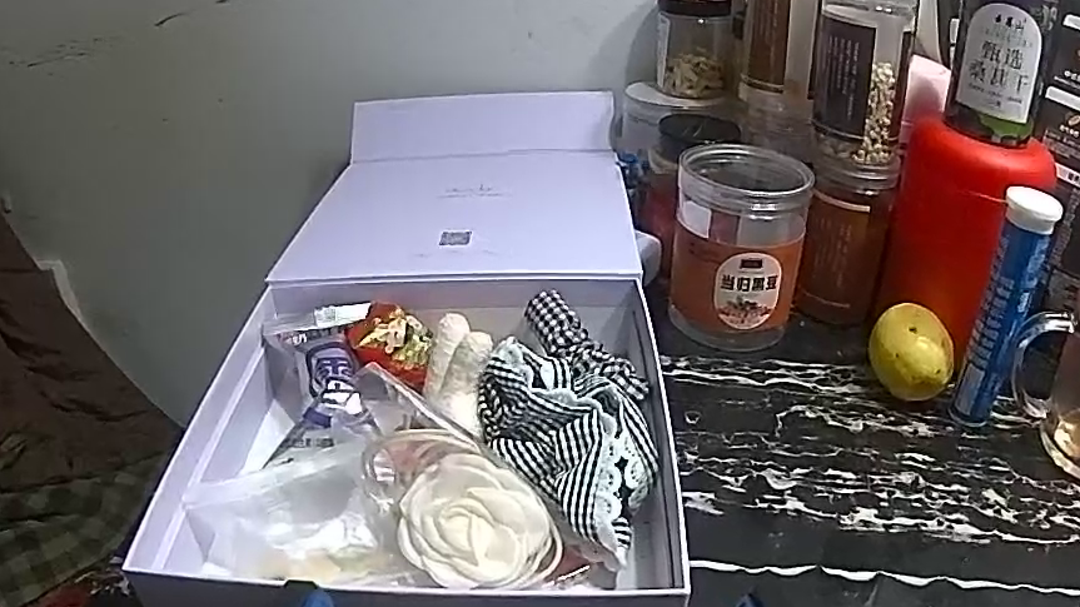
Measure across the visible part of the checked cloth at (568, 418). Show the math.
Actual span ≈ 9.7 cm
Edges: (497, 346), (647, 497)
Span in the image = sqrt((647 - 497)^2 + (497 - 346)^2) = 213 px
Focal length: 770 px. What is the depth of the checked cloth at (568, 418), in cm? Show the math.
Depth = focal length * actual span / span in the image = 770 * 9.7 / 213 = 35.1 cm
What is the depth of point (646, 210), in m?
0.546
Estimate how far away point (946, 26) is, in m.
0.467
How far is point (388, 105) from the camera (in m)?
0.621
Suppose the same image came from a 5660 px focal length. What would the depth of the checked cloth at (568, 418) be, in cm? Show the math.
Depth = focal length * actual span / span in the image = 5660 * 9.7 / 213 = 257.8 cm
